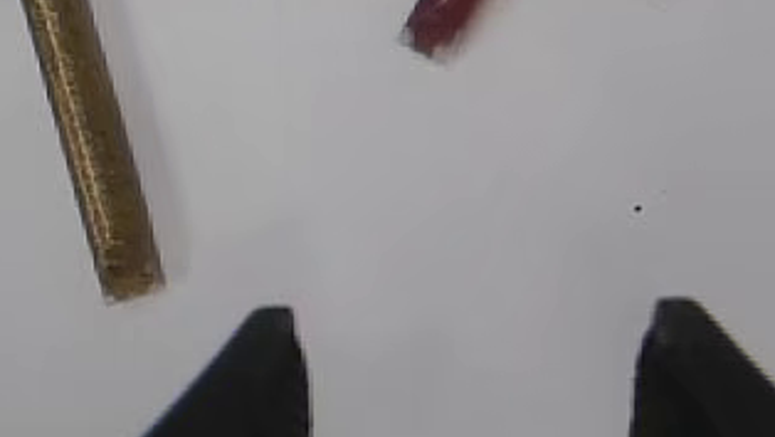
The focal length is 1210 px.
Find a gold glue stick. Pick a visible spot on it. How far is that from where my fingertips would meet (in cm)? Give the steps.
Where the fingertips would meet: at (463, 339), depth ≈ 12.1 cm
Gold glue stick: at (55, 1), depth ≈ 32.8 cm
Forward = object depth - fingertip depth = 32.8 - 12.1 = 20.7 cm
Right of the fingertips ≈ -11.2 cm
Down from the fingertips ≈ -4.8 cm
Straight-line distance = sqrt(forward^2 + right^2 + down^2) = sqrt(20.7^2 + (-11.2)^2 + (-4.8)^2) = 24.0 cm
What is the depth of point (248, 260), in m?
0.330
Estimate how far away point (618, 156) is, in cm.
31.5
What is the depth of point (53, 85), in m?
0.327
